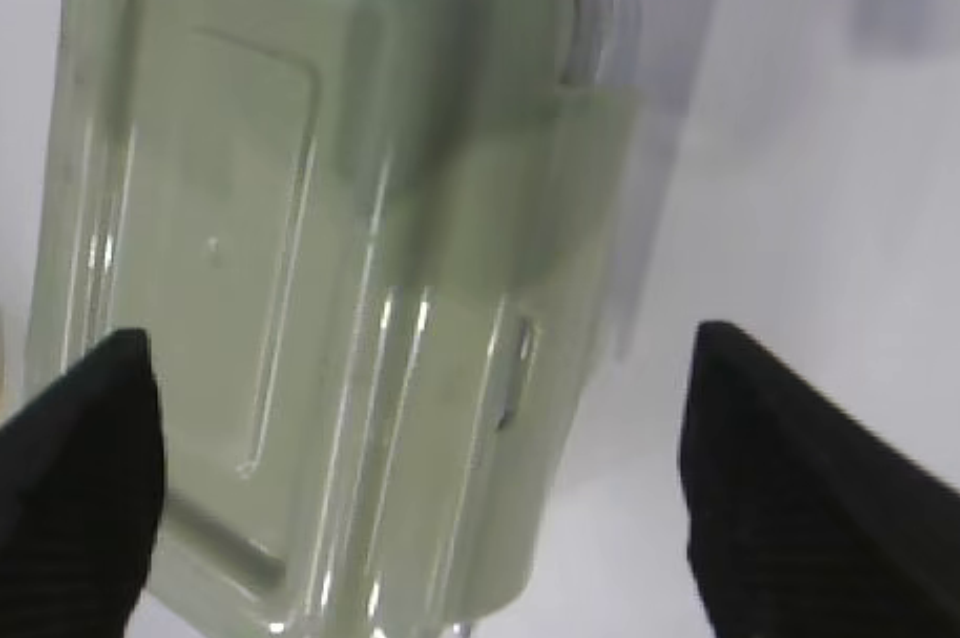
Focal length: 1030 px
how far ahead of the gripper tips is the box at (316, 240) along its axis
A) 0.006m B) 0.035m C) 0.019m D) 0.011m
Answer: B
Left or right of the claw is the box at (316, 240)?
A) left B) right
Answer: A
